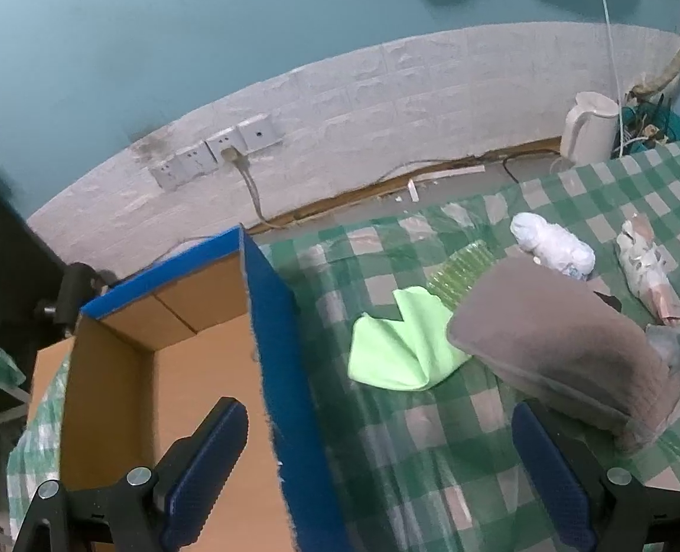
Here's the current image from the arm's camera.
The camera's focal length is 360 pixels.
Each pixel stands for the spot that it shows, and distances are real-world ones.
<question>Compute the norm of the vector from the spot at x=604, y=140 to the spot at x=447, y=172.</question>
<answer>Roughly 44.8 centimetres.</answer>
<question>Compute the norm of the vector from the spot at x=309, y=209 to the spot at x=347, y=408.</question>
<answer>Roughly 77.8 centimetres.</answer>
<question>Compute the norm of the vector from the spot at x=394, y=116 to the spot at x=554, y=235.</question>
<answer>Roughly 63.6 centimetres.</answer>
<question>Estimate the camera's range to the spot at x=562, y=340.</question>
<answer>That's 23.4 centimetres.</answer>
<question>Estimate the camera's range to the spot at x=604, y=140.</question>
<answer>Depth: 67.9 centimetres.</answer>
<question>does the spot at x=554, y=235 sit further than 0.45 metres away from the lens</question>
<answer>Nope.</answer>
